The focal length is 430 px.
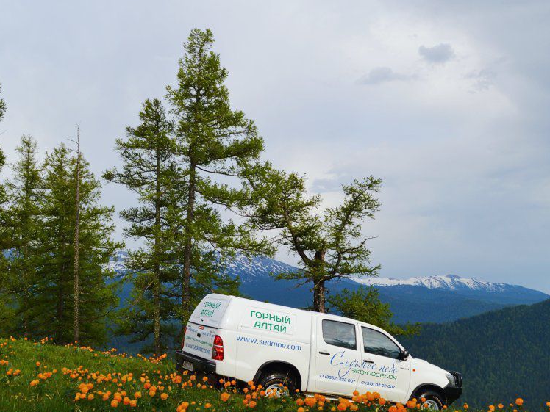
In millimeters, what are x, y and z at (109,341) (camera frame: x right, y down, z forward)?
(-12749, 10536, 33948)

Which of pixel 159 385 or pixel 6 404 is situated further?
pixel 159 385

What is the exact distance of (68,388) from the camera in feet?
17.9

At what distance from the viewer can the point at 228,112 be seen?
73.7 ft

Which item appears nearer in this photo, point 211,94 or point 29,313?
point 211,94

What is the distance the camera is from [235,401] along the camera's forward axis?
557cm

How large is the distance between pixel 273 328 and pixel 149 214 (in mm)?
19667

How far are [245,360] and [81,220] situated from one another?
76.7ft

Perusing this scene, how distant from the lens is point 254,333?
840 centimetres

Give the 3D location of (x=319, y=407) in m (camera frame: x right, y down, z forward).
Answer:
(0.52, 2.36, 4.93)

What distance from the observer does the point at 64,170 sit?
30.9m

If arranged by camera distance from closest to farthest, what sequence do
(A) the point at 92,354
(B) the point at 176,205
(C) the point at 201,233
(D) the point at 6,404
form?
1. (D) the point at 6,404
2. (A) the point at 92,354
3. (C) the point at 201,233
4. (B) the point at 176,205

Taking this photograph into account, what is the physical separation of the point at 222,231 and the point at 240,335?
12.9 metres

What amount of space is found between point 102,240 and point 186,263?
9.25 meters

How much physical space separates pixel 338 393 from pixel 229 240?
12.4m

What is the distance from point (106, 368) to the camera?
981cm

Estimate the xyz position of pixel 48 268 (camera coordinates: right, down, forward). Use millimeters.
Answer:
(-14894, 4152, 29414)

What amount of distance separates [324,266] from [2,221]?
17.9 metres

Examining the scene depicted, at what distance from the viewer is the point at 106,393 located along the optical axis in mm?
4690

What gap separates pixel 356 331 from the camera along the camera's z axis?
361 inches

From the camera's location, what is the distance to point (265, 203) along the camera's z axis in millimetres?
22369

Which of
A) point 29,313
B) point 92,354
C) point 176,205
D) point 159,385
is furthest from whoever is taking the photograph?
point 29,313
